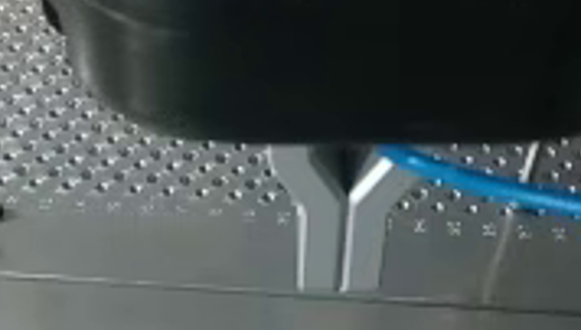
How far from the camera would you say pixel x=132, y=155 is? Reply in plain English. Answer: It's 60.8 cm away.
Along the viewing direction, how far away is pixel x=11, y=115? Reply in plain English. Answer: 62.7 cm from the camera.
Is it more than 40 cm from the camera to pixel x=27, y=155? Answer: Yes.
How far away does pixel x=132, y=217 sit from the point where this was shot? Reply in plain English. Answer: Roughly 57.3 cm from the viewpoint.
